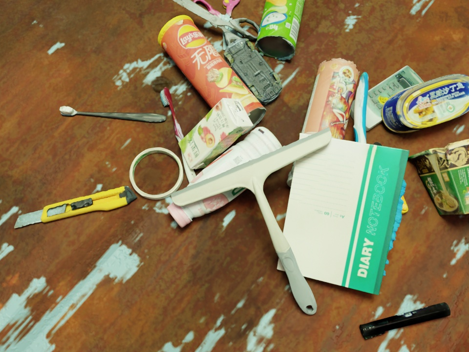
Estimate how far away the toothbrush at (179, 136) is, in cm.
74.2
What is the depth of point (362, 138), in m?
0.656
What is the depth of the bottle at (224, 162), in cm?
69.5
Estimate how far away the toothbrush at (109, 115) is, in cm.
75.7
